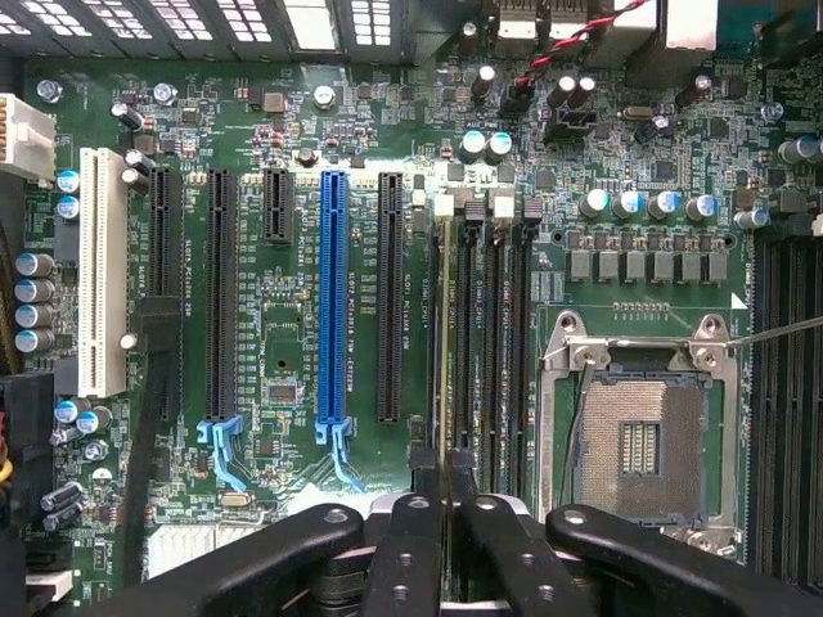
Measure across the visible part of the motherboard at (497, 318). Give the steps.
True size ≈ 26.7 cm
Edge pixels: (32, 333), (752, 310)
Size in the image = √((752 - 32)² + (333 - 310)²) = 720 px
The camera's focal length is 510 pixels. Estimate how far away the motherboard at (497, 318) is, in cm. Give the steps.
Distance = focal length · true size / size in the image = 510 · 26.7 / 720 = 18.9 cm
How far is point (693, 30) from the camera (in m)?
0.16
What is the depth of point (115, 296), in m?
0.18
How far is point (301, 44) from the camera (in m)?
0.17
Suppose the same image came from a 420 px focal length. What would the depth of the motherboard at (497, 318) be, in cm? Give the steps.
Distance = focal length · true size / size in the image = 420 · 26.7 / 720 = 15.6 cm
